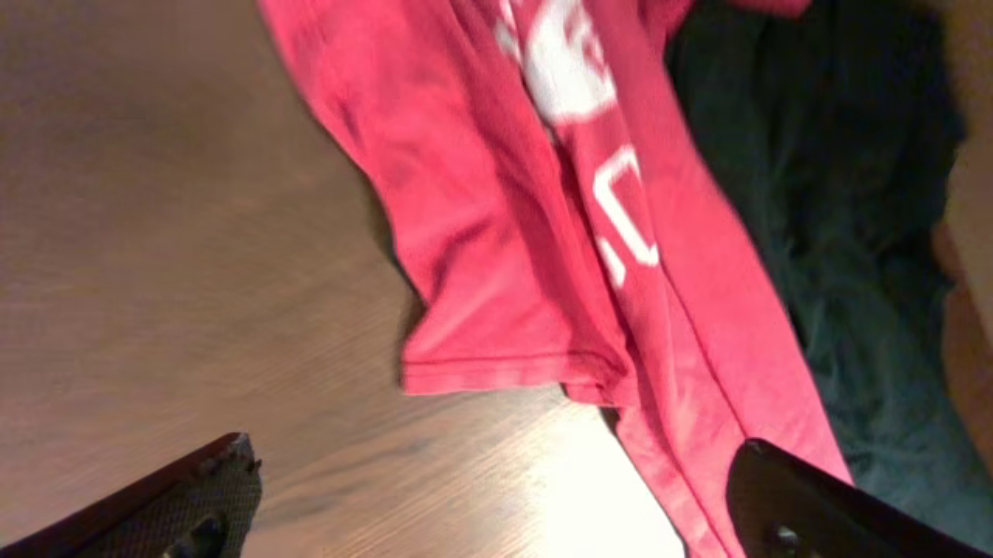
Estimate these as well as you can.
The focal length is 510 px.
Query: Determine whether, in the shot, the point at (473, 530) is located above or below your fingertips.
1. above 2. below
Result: 2.
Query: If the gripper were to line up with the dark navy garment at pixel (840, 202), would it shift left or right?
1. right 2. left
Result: 1.
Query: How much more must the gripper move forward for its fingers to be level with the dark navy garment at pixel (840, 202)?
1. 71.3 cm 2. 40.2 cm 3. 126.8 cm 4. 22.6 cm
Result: 4.
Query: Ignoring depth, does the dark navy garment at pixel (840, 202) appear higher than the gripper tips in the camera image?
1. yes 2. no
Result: 1.
